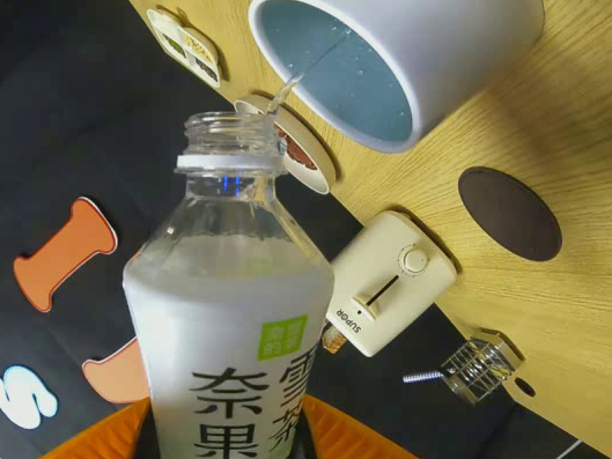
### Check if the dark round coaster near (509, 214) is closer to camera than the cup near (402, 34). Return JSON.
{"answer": false}

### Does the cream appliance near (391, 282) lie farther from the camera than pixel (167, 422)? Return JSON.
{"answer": true}

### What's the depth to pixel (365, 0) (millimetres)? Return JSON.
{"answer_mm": 71}

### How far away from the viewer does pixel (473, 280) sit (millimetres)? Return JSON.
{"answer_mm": 403}

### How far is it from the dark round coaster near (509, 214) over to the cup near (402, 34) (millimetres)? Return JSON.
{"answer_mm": 210}

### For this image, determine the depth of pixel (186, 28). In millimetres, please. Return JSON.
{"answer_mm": 429}

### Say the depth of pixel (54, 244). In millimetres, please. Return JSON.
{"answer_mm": 722}

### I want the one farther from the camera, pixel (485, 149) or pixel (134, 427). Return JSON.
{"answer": "pixel (485, 149)"}

